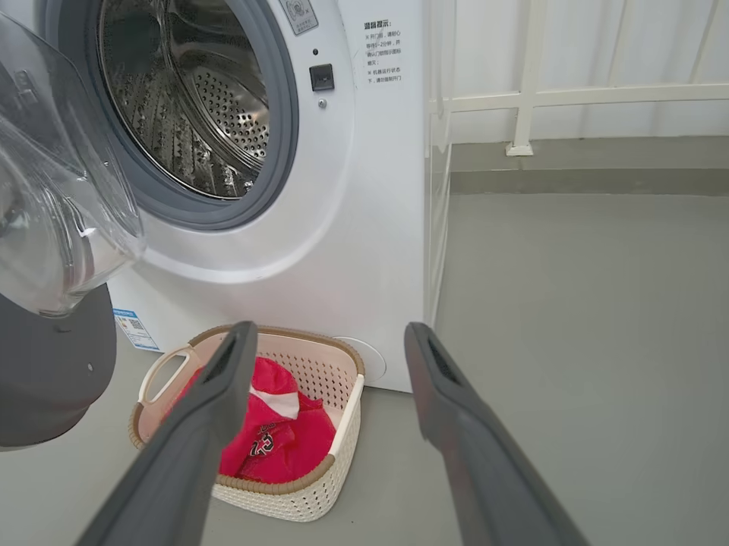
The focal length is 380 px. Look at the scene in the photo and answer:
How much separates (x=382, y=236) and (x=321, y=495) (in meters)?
0.275

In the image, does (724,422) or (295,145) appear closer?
(295,145)

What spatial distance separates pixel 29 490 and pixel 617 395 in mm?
855

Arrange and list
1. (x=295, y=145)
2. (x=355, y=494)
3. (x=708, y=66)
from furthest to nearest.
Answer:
(x=708, y=66) > (x=355, y=494) > (x=295, y=145)

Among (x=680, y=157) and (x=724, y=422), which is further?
(x=680, y=157)

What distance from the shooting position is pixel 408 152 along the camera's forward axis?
343mm

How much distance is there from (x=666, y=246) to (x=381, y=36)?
0.812 m

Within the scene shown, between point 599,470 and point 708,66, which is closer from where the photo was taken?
point 599,470

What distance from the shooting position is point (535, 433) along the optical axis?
0.507 meters

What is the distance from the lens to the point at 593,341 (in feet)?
2.058

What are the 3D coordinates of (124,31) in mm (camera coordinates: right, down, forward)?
(-349, -355, 488)

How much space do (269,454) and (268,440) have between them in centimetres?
1.5

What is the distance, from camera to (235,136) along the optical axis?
689 mm

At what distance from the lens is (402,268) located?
1.382ft

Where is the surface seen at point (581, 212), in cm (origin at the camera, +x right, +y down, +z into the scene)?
(52.4, -14.8, 96.8)

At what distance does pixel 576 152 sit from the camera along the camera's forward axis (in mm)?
1091

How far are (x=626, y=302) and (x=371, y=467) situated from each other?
1.746 feet

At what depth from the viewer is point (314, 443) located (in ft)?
1.500

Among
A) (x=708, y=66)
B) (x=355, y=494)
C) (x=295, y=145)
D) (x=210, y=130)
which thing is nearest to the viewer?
(x=295, y=145)

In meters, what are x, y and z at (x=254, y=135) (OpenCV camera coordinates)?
(-0.213, -0.266, 0.689)

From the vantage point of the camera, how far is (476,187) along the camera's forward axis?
3.467 feet

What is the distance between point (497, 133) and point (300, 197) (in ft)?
2.832

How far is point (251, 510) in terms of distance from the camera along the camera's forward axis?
0.418m
